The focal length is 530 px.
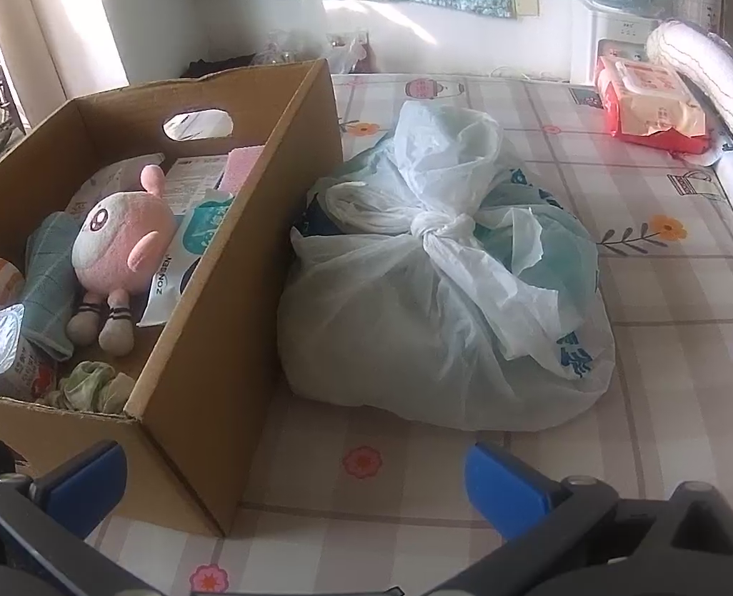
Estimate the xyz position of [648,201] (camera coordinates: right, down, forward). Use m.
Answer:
(0.288, -0.100, 0.485)

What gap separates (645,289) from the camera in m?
0.39

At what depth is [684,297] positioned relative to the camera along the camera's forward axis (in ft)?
1.25

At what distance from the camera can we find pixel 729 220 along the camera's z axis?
45.0cm

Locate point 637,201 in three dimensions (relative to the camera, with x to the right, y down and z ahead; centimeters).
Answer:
(27.5, -9.9, 48.5)

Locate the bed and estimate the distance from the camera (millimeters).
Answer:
(680, 386), 320 millimeters

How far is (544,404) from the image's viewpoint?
0.28m

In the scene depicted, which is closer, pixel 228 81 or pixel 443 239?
pixel 443 239

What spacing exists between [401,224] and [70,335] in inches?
9.77

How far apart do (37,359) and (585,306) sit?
0.35 metres

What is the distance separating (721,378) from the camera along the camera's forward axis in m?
0.32

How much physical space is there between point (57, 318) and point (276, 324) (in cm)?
18.0

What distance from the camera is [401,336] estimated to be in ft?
0.88

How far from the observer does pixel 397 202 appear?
0.32 metres

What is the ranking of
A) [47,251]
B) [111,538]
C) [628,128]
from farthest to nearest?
[628,128] → [47,251] → [111,538]

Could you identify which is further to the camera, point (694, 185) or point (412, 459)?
point (694, 185)

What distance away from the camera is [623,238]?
441 mm

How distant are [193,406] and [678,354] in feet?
1.07
